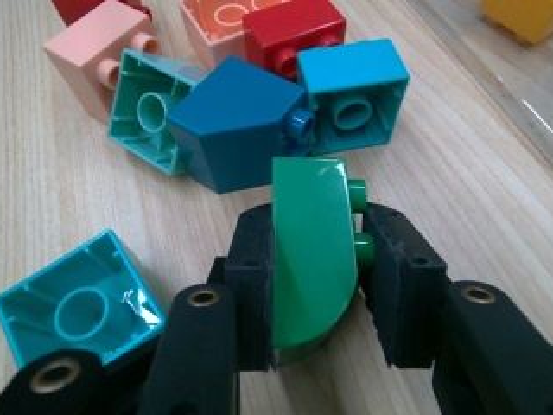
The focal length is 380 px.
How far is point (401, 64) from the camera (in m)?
0.12
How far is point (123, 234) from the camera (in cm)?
12.6
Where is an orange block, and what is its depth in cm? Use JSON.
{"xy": [83, 51], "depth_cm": 12.3}
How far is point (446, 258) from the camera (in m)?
0.12
